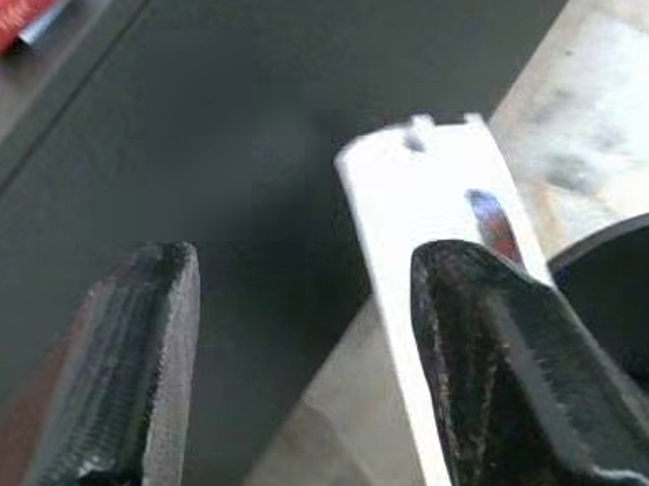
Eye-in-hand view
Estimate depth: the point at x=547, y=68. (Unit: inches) 32.1
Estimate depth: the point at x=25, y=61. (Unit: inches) 12.7
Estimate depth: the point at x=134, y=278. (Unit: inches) 3.0
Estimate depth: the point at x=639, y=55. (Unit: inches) 30.4
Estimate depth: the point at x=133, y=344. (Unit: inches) 2.6
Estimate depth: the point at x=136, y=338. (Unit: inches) 2.7
